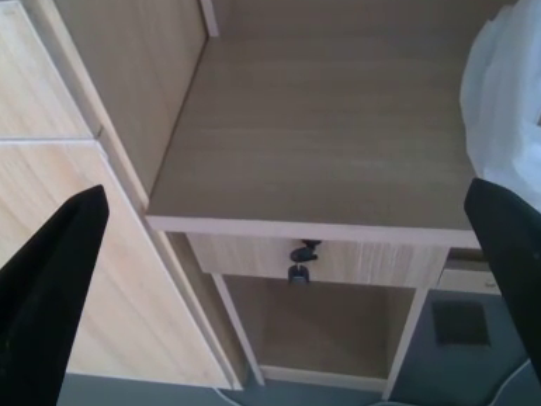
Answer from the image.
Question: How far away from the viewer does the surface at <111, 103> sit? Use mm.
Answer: 392 millimeters

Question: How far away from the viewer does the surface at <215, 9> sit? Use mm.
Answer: 620 millimeters

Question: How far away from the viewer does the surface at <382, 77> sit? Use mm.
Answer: 562 millimeters

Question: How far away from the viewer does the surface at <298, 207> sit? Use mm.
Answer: 451 millimeters

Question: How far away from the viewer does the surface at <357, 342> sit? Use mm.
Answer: 931 millimeters

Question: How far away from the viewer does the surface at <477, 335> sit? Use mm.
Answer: 1037 millimeters

